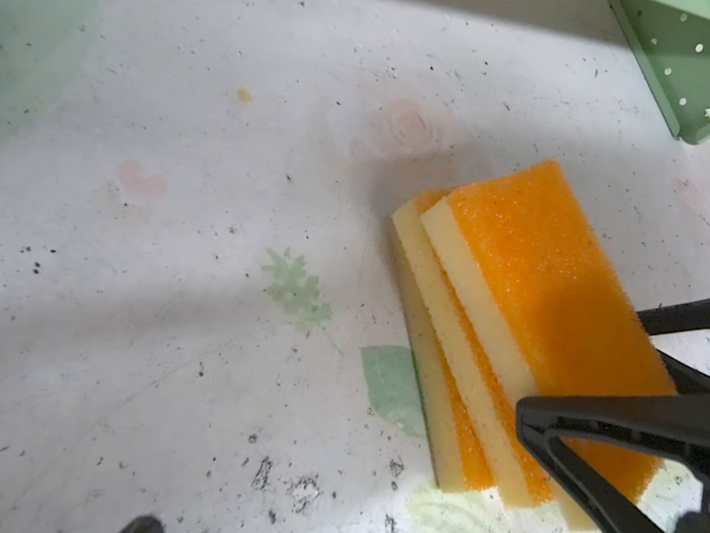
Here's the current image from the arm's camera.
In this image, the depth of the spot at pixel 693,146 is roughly 0.44 meters.
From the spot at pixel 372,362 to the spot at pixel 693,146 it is 0.40 meters.
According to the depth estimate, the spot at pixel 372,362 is 0.21 meters from the camera.
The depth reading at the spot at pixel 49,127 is 0.19 meters.
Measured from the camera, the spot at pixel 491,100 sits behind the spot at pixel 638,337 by 0.12 meters.
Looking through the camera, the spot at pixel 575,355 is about 0.17 meters away.
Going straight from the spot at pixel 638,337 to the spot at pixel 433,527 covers 0.11 meters.
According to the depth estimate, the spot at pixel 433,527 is 0.20 meters from the camera.
